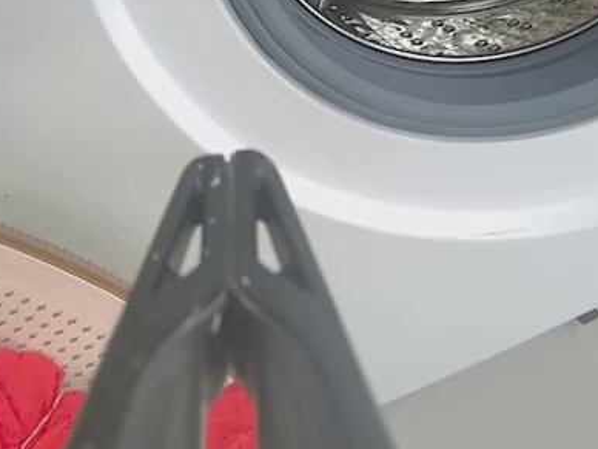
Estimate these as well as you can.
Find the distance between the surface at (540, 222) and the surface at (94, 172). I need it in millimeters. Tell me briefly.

Going straight from the surface at (540, 222) to the surface at (94, 172) covers 333 millimeters.

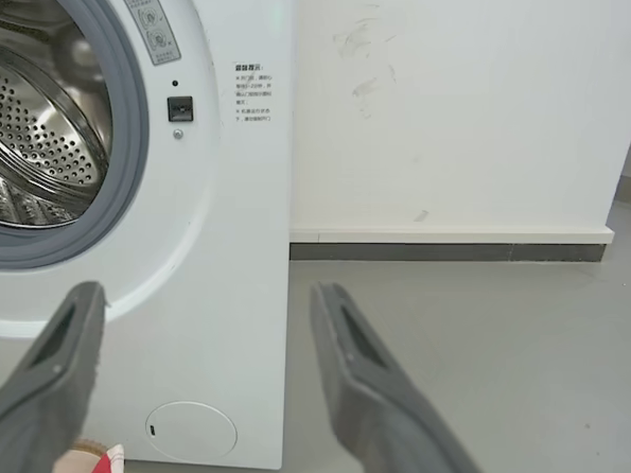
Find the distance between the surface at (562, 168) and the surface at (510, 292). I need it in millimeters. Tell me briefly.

Going straight from the surface at (562, 168) to the surface at (510, 292) covers 260 millimeters.

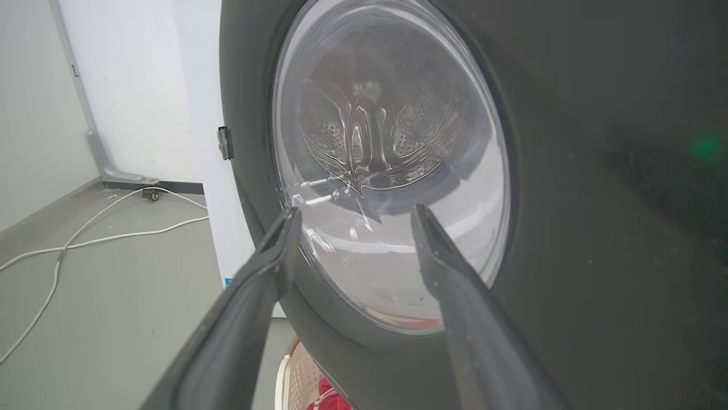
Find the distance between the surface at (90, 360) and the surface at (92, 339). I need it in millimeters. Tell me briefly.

Going straight from the surface at (90, 360) to the surface at (92, 339) covers 56 millimeters.

